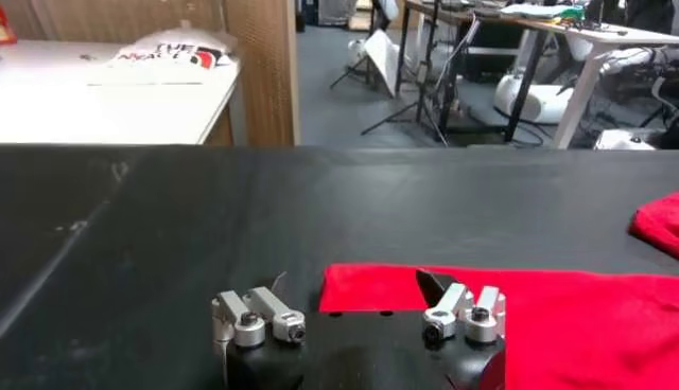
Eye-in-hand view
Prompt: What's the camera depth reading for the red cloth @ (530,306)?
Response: 10.0in

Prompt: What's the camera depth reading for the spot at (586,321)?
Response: 9.5in

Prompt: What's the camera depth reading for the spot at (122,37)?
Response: 40.7in

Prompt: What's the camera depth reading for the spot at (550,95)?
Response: 93.9in

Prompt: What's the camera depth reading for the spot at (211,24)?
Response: 42.9in

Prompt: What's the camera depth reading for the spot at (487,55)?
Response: 141.5in

